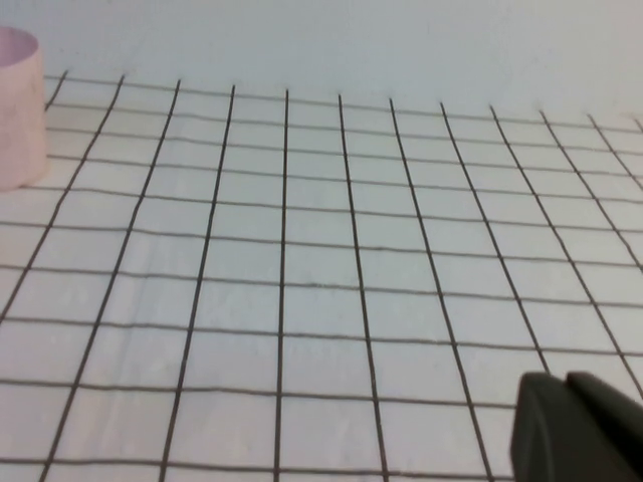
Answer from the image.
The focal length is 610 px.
**Question:** how far the point at (501, 200) from the point at (74, 463)
In inches, please.
**Answer:** 14.0 inches

**Question:** how far the point at (363, 256) from the point at (596, 351)
In inches, please.
**Answer:** 6.1 inches

**Question:** how far the point at (152, 269) from the point at (306, 252)
In inches, please.
**Answer:** 4.0 inches

**Question:** Distance of the point at (152, 269) from the lens? In inches, please.
**Answer:** 15.0 inches

**Question:** From this vantage point, how far off is the point at (270, 442)? In inches, please.
**Answer:** 11.9 inches

**Question:** Which lies at the greater depth: the point at (74, 463) or the point at (306, 252)?
**Answer:** The point at (306, 252)

**Question:** Checking: how far is the point at (501, 200) from my camera right now? In inches, please.
**Answer:** 19.0 inches

**Question:** Does the gap between the lens and the point at (596, 351) exceed 6 inches?
**Answer:** Yes

